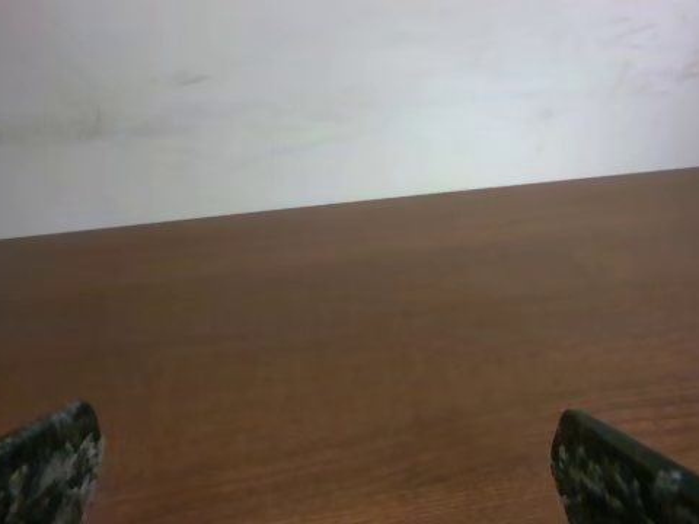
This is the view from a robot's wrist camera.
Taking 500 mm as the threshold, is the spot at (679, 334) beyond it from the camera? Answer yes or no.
No
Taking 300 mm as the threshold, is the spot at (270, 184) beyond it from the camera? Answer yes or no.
Yes
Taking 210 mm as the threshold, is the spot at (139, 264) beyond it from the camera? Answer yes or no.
Yes
